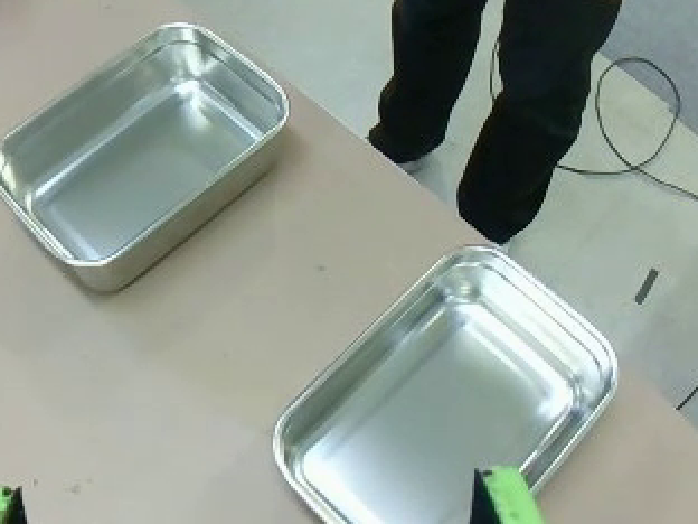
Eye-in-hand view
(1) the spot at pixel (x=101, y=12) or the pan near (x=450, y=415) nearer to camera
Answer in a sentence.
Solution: Comparing the spot at pixel (x=101, y=12) and the pan near (x=450, y=415), the smaller distance from the camera belongs to the pan near (x=450, y=415).
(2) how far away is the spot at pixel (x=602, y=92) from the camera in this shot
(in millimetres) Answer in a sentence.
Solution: Measured from the camera, the spot at pixel (x=602, y=92) is 1793 mm away.
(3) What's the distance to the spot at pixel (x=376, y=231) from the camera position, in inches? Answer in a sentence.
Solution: From the lens, the spot at pixel (x=376, y=231) is about 21.4 in away.
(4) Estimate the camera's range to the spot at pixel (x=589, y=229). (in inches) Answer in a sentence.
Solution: Looking through the camera, the spot at pixel (x=589, y=229) is about 64.0 in away.
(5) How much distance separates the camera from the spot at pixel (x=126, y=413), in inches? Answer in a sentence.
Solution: The spot at pixel (x=126, y=413) has a depth from the camera of 18.6 in.
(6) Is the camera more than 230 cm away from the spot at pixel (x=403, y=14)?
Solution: no
